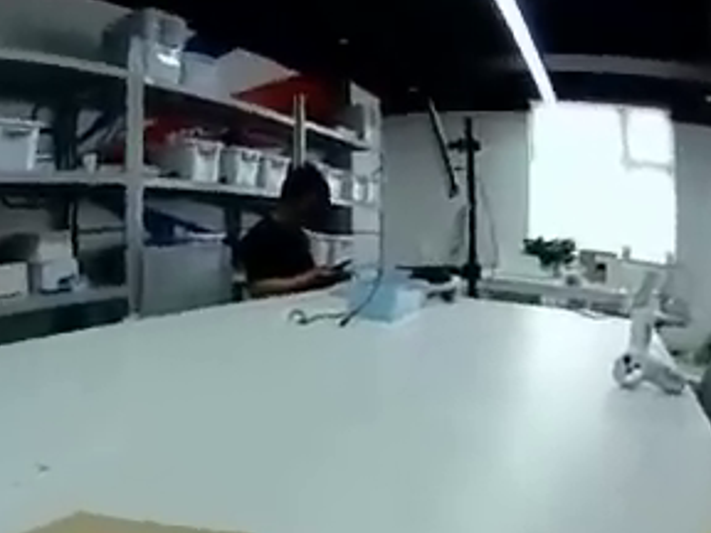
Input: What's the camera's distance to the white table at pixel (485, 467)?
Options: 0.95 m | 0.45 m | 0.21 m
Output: 0.45 m
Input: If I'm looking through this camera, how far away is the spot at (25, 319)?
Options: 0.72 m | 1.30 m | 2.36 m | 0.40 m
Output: 2.36 m
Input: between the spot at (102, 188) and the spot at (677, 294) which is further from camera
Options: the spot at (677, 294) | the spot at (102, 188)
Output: the spot at (677, 294)
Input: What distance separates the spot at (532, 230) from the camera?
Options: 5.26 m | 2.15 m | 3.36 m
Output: 5.26 m
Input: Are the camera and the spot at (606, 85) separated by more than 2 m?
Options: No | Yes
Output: Yes
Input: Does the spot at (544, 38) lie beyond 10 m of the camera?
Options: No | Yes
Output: No
